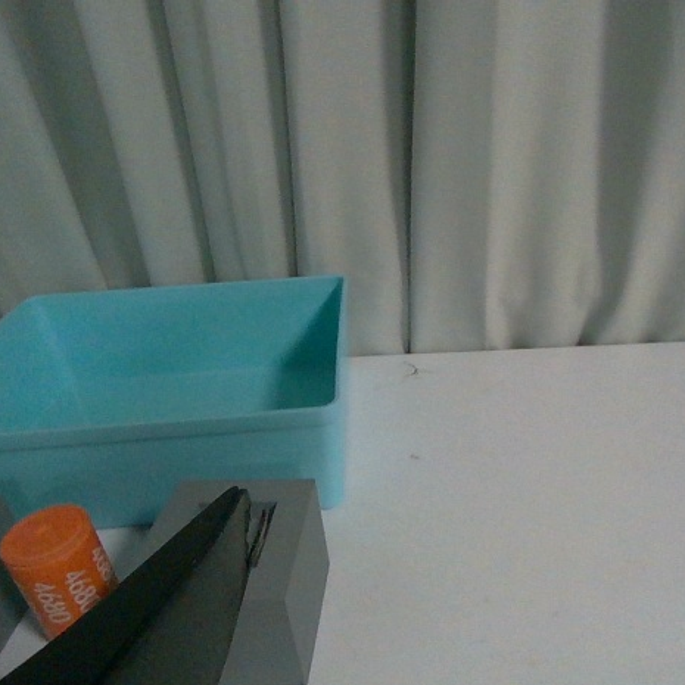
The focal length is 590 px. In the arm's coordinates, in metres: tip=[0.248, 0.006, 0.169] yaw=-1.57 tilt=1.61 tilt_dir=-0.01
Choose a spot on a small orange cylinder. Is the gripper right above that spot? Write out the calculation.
Small orange cylinder: pixel (53, 556)
Spot straight below the gripper: below the picture
Gap right in the picture ~ -0.216 m
Gap up in the picture ~ 0.158 m
Picture right, in the arm's axes = (cos(yaw), sin(yaw)) = (cos(-1.57), sin(-1.57)) = (0.001, -1.000)
Picture up, in the arm's axes = (-sin(yaw), cos(yaw)) = (1.000, 0.001)
Move = gap right * picture right + gap up * picture up = -0.216 * (0.001, -1.000) + 0.158 * (1.000, 0.001) = (0.158, 0.216) m
Target = tip + move = (0.248, 0.006) + (0.158, 0.216) = (0.406, 0.222) m
Distance to move = sqrt(0.158**2 + 0.216**2) = 0.268 m
Lined up (within 0.02 m)? 0.268 >= 0.02, so no
